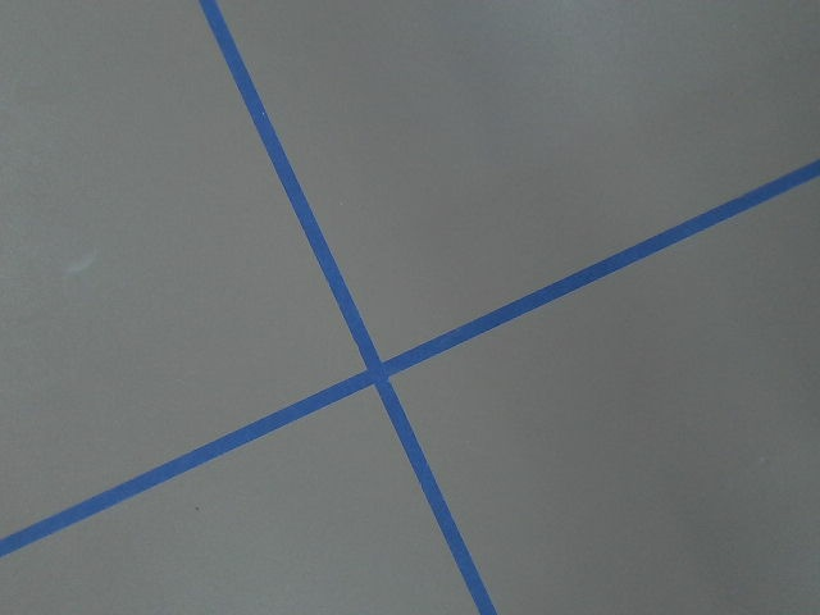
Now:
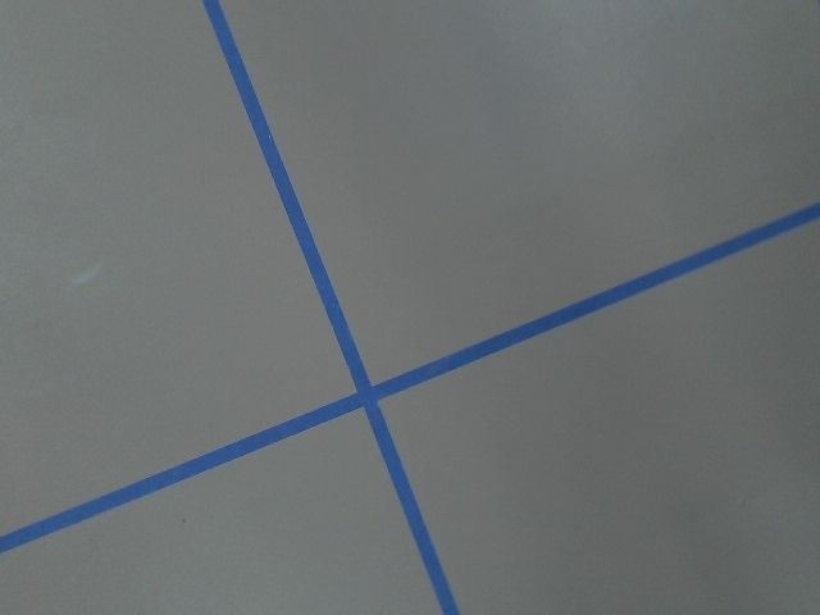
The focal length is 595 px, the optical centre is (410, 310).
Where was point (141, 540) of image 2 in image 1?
[154, 531]
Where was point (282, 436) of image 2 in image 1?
[293, 418]
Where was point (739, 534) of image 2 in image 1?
[762, 494]
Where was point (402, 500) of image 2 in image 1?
[419, 477]
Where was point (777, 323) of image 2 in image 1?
[790, 279]
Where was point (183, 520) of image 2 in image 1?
[196, 509]
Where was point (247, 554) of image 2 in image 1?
[264, 539]
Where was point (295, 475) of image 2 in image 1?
[308, 458]
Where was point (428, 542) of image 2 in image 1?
[447, 518]
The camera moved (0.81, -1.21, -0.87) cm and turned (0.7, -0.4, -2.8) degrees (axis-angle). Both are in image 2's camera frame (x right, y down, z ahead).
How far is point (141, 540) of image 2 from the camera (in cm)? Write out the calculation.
In image 1: (154, 531)
Lens distortion: small
Without the rotation = (154, 531) rotated by (-0.7, 0.4, 2.8) degrees = (147, 526)
Parallax in y = 526 - 540 = -14 px
Pixels from centre = 526 - 310 = 216 px
Depth = (focal length · move down - pixels from centre · move ahead) / parallax = (595 · (-1.21) - 216 · (-0.87)) / (-14) = (-719.95 - (-187.92)) / (-14) = -532.03 / (-14) = 38.0 cm
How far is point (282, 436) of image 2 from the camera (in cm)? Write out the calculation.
In image 1: (293, 418)
Lens distortion: small
Without the rotation = (293, 418) rotated by (-0.7, 0.4, 2.8) degrees = (292, 420)
Parallax in y = 420 - 436 = -16 px
Pixels from centre = 420 - 310 = 110 px
Depth = (focal length · move down - pixels from centre · move ahead) / parallax = (595 · (-1.21) - 110 · (-0.87)) / (-16) = (-719.95 - (-95.7)) / (-16) = -624.25 / (-16) = 39.0 cm
